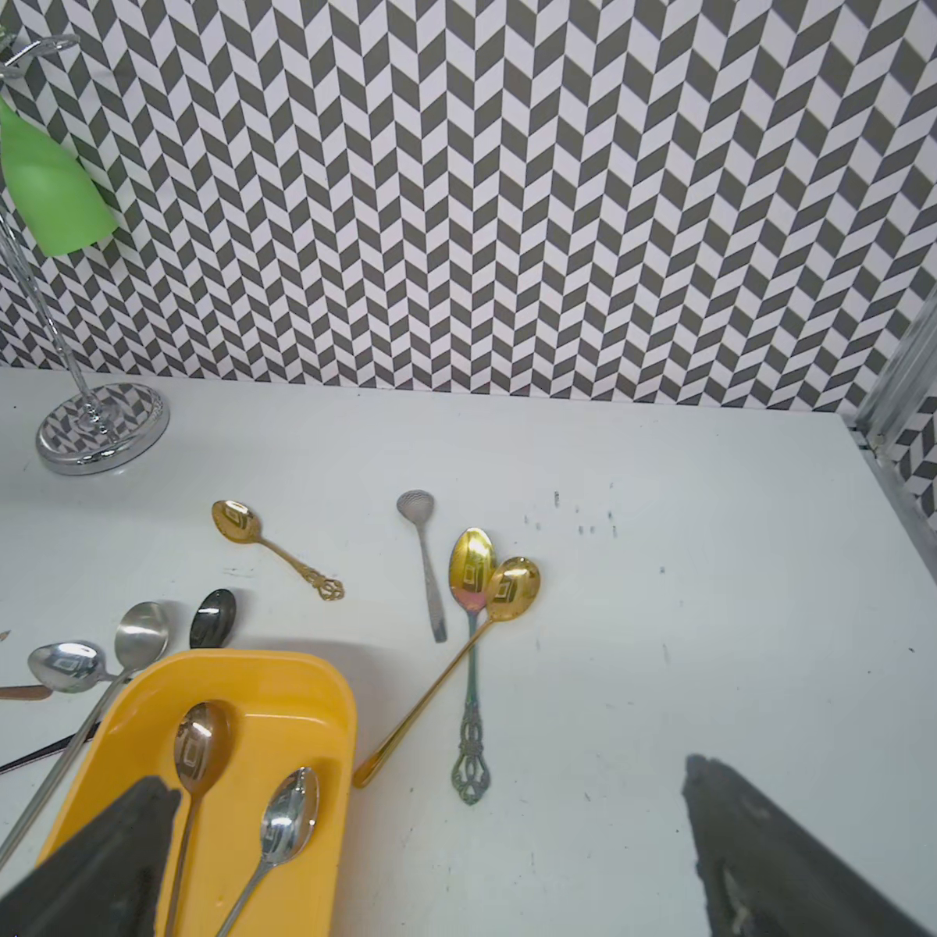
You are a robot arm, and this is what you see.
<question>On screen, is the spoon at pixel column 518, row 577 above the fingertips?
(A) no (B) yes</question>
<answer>(B)</answer>
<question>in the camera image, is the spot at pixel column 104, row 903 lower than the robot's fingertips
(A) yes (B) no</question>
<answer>(A)</answer>
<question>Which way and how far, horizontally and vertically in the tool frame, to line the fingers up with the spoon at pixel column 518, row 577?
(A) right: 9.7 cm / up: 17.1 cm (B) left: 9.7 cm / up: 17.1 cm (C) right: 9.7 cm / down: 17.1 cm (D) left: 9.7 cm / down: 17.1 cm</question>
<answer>(C)</answer>
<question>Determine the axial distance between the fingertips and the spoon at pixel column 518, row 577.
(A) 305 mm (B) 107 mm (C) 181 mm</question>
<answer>(A)</answer>
